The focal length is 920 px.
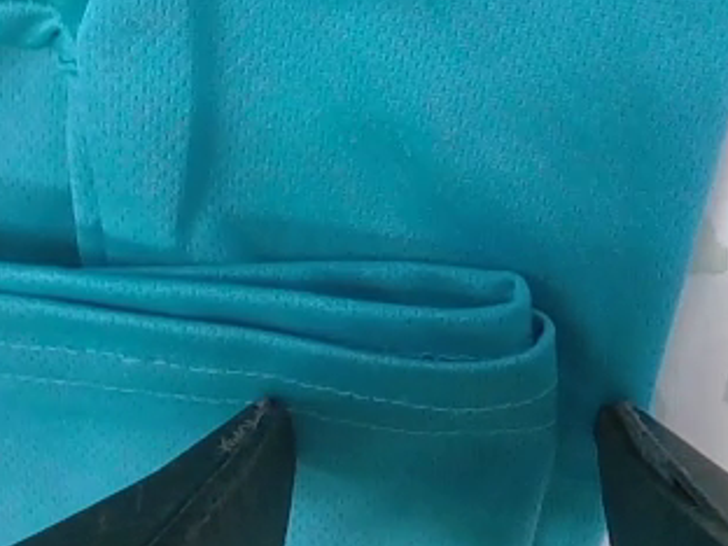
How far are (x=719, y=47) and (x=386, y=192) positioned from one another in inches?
2.02

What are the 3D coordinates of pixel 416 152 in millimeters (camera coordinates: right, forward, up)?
(8, 135, 17)

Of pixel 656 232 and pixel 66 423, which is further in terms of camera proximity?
pixel 66 423

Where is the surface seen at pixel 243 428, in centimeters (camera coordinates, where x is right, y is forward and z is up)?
(-1.7, 13.2, -2.2)

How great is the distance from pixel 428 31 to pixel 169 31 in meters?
0.036

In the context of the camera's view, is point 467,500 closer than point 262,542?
No

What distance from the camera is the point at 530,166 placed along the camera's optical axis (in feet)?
0.429

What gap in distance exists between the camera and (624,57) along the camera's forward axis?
122 mm

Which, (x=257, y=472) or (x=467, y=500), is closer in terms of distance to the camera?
(x=257, y=472)

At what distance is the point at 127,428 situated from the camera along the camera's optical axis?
0.158 meters

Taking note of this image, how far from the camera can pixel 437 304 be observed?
0.454 feet

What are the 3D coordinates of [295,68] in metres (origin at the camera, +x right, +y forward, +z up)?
(-0.010, 0.135, 0.029)

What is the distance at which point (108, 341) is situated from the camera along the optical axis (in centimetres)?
14.4

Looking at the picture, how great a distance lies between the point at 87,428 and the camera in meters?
0.160

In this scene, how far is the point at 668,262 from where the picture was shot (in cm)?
13.1

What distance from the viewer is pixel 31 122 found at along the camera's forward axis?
15.1 centimetres

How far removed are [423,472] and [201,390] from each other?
0.038 meters

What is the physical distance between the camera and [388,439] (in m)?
0.145

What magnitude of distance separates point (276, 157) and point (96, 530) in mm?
66

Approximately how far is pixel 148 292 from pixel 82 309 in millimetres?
11
